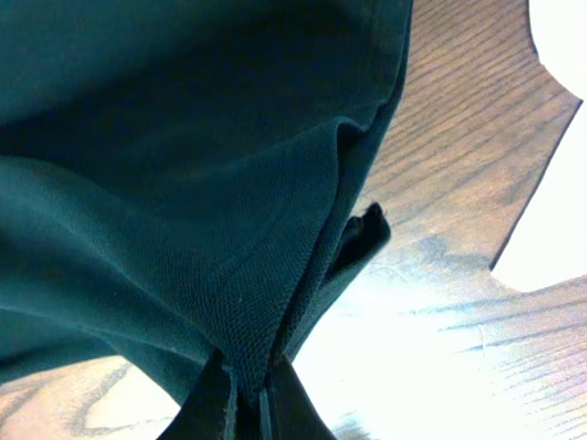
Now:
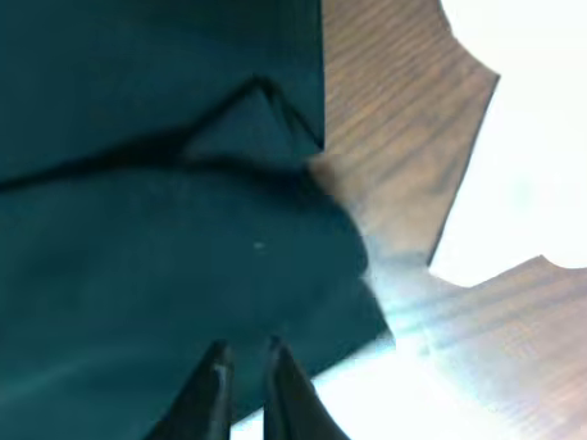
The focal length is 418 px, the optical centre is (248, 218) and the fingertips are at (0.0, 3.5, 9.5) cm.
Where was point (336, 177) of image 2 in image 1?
[412, 180]
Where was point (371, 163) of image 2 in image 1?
[447, 170]
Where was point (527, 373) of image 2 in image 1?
[578, 382]
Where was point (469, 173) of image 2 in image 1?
[541, 188]
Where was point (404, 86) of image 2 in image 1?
[488, 104]
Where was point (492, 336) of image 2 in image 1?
[547, 341]
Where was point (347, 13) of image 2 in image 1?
[442, 35]
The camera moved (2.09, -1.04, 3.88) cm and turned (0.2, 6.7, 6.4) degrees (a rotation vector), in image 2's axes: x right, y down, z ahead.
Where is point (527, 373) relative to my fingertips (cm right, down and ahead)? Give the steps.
Same point in image 1: (578, 382)
Lens distortion: small
Corrected for the turn = (578, 382) rotated by (-0.2, -6.7, -6.4) degrees = (520, 338)
Shift in y = 338 - 373 = -35 px
Pixels from centre = 338 - 218 = 120 px
Depth = (focal length * move down - pixels from centre * move ahead) / shift = (418 * (-1.04) - 120 * 3.88) / (-35) = (-434.72 - 465.6) / (-35) = -900.32 / (-35) = 25.7 cm
Right of the camera ≈ 17.4 cm
Down from the camera ≈ 9.7 cm
From the fingertips = (right, down, depth) - fingertips = (17.4, 9.7, 25.7) - (0.0, 3.5, 9.5) = (17.4, 6.2, 16.2) cm
Would closing now pinch that exact spot? no
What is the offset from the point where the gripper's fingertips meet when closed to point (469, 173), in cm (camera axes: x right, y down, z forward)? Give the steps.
Same point in image 1: (541, 188)
Lens distortion: small
Corrected for the turn = (541, 188) rotated by (-0.2, -6.7, -6.4) degrees = (469, 164)
Shift in y = 164 - 173 = -9 px, too small to triangulate
Estimated depth ≈ 22.4 cm
Right of the camera ≈ 12.0 cm
Down from the camera ≈ -2.4 cm
From the fingertips = (right, down, depth) - fingertips = (12.0, -2.4, 22.4) - (0.0, 3.5, 9.5) = (12.0, -5.9, 12.9) cm
Would closing now pinch that exact spot? no
